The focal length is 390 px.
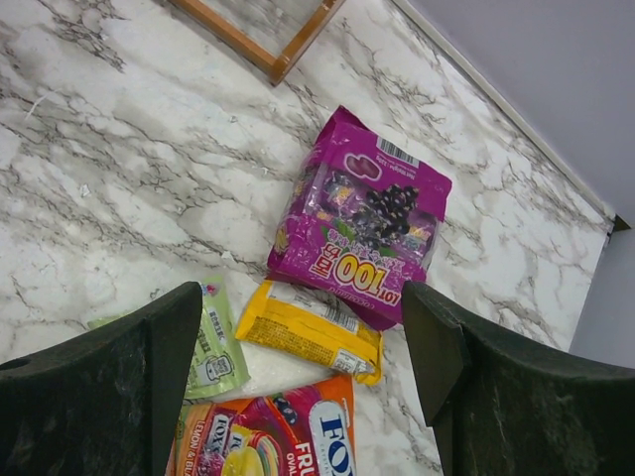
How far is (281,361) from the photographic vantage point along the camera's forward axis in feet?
1.088

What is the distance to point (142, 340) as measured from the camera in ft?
0.314

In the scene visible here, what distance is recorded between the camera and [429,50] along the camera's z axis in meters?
0.506

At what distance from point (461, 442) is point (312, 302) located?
246mm

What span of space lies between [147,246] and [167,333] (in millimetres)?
226

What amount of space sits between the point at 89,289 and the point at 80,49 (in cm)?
21.1

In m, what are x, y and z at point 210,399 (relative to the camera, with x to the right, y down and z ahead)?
(-0.085, 0.124, 0.303)

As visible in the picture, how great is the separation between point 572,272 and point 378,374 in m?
0.335

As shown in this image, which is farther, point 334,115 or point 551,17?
point 551,17

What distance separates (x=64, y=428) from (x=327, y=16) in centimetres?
43.5

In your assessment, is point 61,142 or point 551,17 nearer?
point 61,142

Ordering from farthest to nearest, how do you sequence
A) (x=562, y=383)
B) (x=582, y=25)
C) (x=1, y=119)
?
1. (x=582, y=25)
2. (x=1, y=119)
3. (x=562, y=383)

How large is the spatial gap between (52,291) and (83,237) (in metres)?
0.045

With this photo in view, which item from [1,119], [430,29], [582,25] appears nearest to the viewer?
[1,119]

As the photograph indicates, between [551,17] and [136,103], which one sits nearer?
[136,103]

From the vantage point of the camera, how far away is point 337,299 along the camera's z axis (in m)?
0.364

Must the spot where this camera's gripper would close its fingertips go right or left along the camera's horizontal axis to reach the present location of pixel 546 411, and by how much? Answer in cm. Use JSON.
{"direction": "right", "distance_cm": 4.1}

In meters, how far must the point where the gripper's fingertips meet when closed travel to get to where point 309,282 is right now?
0.160

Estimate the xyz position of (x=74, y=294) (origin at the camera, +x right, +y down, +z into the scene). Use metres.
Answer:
(-0.182, 0.040, 0.288)

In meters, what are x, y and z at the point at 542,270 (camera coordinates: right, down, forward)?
(0.275, 0.038, 0.479)

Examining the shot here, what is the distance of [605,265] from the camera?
0.559 metres

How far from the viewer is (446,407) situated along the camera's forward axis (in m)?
0.100

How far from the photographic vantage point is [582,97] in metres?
0.492

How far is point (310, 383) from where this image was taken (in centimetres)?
33.6

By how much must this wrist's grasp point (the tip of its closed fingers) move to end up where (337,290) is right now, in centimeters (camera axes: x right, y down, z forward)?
(2.1, 2.2, 16.1)

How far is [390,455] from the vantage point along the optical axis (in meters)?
0.347

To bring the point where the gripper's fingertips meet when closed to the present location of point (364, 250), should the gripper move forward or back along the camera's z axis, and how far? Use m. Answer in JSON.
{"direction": "forward", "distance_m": 0.178}
